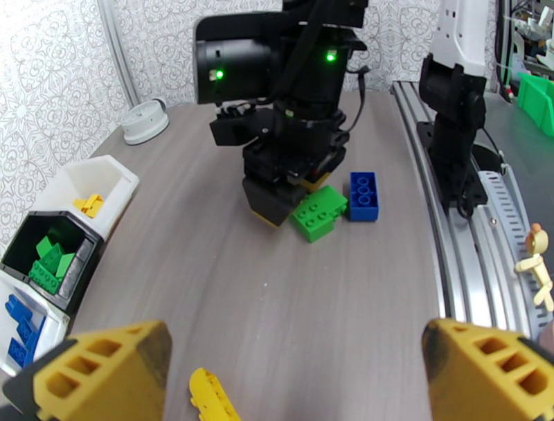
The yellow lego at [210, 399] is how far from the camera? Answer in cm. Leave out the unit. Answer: 17.2
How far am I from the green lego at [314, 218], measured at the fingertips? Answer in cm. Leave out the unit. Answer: 22.5
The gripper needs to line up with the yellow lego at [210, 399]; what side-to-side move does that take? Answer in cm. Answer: left by 6.3
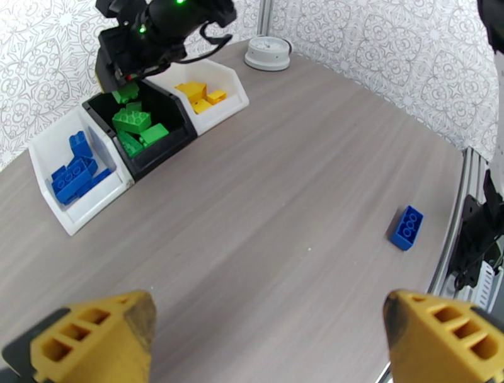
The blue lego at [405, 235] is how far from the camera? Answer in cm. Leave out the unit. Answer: 31.9
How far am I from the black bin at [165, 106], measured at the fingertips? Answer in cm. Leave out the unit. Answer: 37.4
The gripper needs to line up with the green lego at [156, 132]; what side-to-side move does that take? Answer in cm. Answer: left by 16.6
